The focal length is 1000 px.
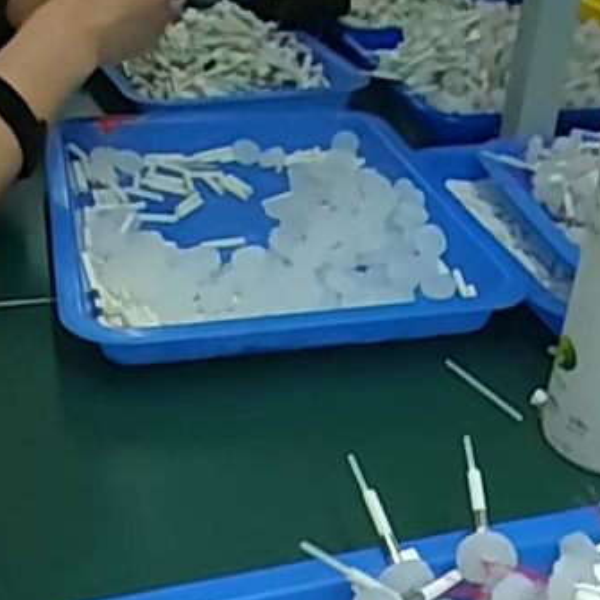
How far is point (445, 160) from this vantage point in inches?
30.61

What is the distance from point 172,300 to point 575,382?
0.236 meters

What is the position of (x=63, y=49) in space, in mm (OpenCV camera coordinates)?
(-166, -175, 713)

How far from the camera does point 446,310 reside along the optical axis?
22.08 inches

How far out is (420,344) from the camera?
1.855 ft

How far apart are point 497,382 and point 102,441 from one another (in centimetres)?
21.1

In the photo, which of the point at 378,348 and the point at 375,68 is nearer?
the point at 378,348

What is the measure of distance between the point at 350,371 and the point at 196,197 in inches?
9.93

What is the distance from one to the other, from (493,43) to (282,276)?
0.412 meters

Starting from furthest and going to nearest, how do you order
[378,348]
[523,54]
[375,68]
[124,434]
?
[375,68], [523,54], [378,348], [124,434]

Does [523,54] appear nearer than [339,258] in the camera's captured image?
No

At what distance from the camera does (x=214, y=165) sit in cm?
79.2

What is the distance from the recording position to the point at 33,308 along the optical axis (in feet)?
1.967

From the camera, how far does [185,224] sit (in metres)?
0.693

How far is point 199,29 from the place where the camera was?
1016 millimetres

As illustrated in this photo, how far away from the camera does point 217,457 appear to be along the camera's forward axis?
47.9cm

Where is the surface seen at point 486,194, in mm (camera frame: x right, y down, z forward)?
(138, -77, 751)

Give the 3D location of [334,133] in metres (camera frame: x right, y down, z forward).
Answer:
(0.027, -0.133, 0.819)

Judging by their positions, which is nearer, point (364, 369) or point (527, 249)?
point (364, 369)

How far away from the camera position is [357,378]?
53.3 centimetres

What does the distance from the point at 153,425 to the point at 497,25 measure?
0.570 metres

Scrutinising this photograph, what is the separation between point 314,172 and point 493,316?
24.9 cm

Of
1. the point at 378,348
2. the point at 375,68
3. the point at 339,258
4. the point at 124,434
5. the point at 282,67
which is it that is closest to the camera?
the point at 124,434
